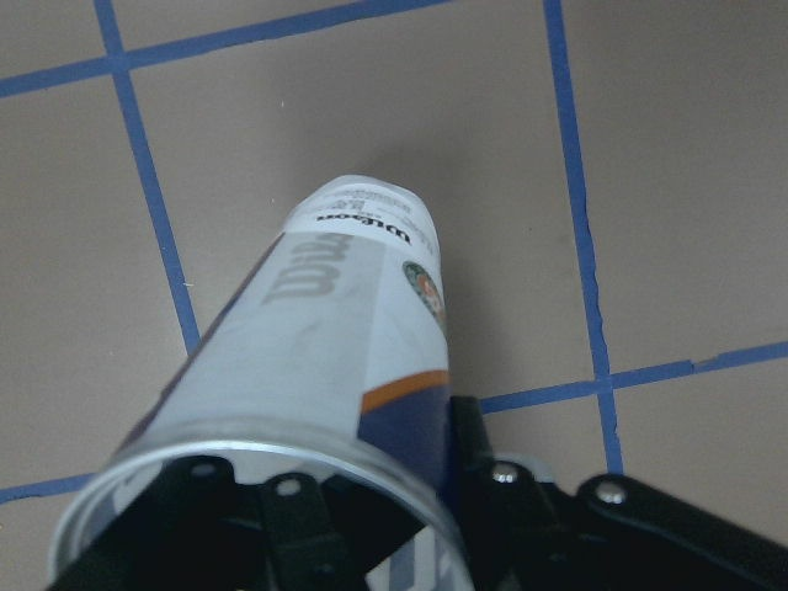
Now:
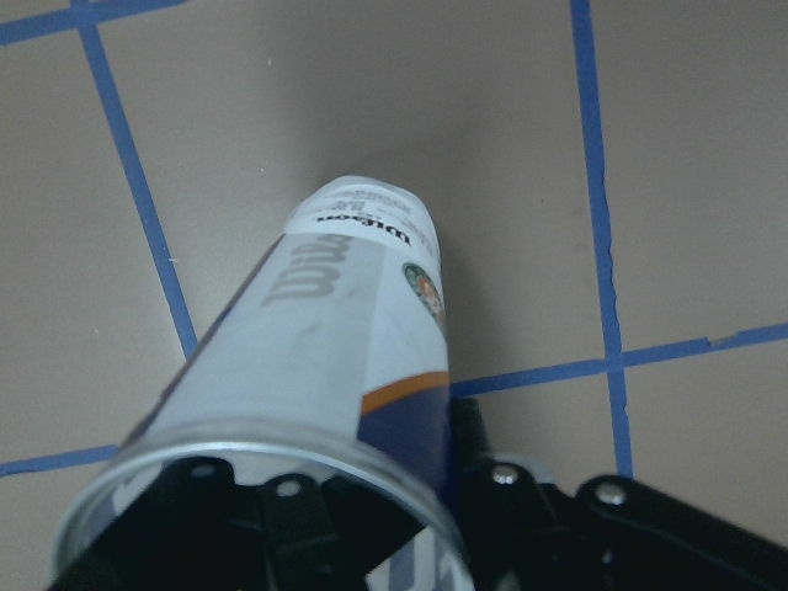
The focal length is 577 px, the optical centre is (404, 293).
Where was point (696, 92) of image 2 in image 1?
[666, 132]
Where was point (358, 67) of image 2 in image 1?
[363, 109]
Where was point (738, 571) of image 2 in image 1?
on the gripper
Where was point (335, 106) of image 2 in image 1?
[341, 144]
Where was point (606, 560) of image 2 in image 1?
on the gripper
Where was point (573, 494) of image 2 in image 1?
on the gripper
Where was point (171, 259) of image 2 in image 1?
[186, 283]
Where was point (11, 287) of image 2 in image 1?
[32, 310]
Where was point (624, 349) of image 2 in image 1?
[613, 370]
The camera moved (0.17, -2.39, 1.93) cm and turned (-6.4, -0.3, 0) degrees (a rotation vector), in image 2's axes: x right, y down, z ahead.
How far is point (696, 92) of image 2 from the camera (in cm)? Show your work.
Same point in image 1: (666, 132)
Lens distortion: small
Without the rotation = (666, 132) rotated by (6.4, 0.3, 0) degrees = (680, 59)
Parallax in y = 59 − 92 = -33 px
Pixels from centre = 59 − 293 = -234 px
Depth = (focal length × move down − pixels from centre × move ahead) / parallax = (577 × (-2.39) − (-234) × 1.93) / (-33) = (-1379.03 − (-451.62)) / (-33) = -927.41 / (-33) = 28.1 cm
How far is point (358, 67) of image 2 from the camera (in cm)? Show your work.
Same point in image 1: (363, 109)
Lens distortion: small
Without the rotation = (363, 109) rotated by (6.4, 0.3, 0) degrees = (364, 35)
Parallax in y = 35 − 67 = -32 px
Pixels from centre = 35 − 293 = -258 px
Depth = (focal length × move down − pixels from centre × move ahead) / parallax = (577 × (-2.39) − (-258) × 1.93) / (-32) = (-1379.03 − (-497.94)) / (-32) = -881.09 / (-32) = 27.5 cm
